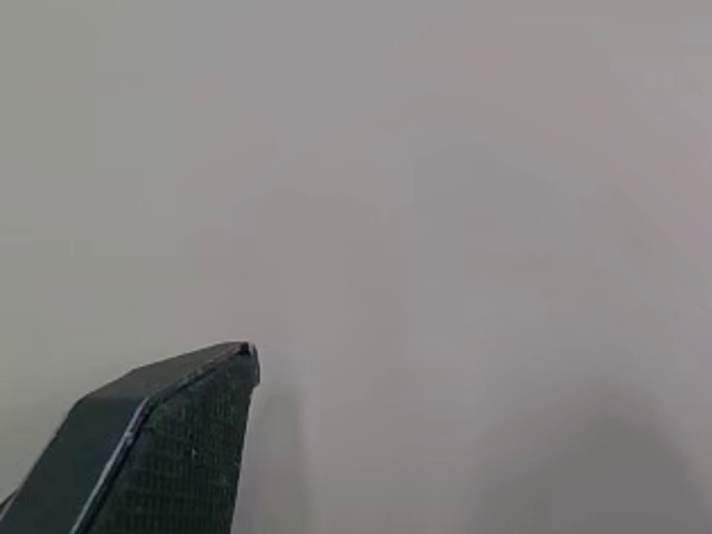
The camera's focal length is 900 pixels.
What's the depth of point (704, 379) in this frame? Reply in plain English.

Point (704, 379) lies at roughly 123 mm from the camera.

What's the depth of point (484, 478) in this frame? Reply in plain English.

Point (484, 478) lies at roughly 109 mm from the camera.

What's the depth of point (340, 526) in this frame? Reply in plain English.

Point (340, 526) lies at roughly 103 mm from the camera.

What's the depth of point (656, 489) in this frame? Reply in plain English.

Point (656, 489) lies at roughly 109 mm from the camera.

What's the depth of point (346, 360) in this frame? Reply in plain English.

Point (346, 360) lies at roughly 120 mm from the camera.

What's the depth of point (521, 519) in this frame? Reply in plain English.

Point (521, 519) lies at roughly 106 mm from the camera.

